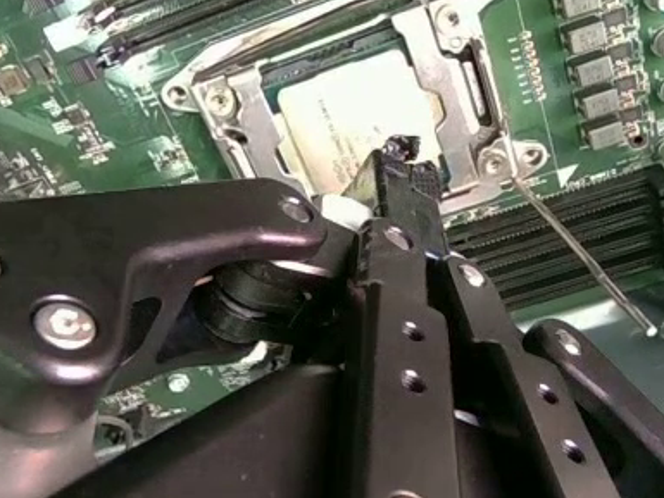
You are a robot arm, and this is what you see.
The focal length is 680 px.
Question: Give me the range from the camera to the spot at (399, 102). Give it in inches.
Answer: 7.7 inches

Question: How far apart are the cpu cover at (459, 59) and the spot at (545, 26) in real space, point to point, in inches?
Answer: 1.0 inches

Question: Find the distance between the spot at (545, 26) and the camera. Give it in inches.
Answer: 7.5 inches

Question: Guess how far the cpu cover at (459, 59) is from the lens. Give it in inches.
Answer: 7.6 inches

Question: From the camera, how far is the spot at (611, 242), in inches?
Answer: 8.8 inches

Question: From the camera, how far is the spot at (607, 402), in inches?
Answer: 4.1 inches

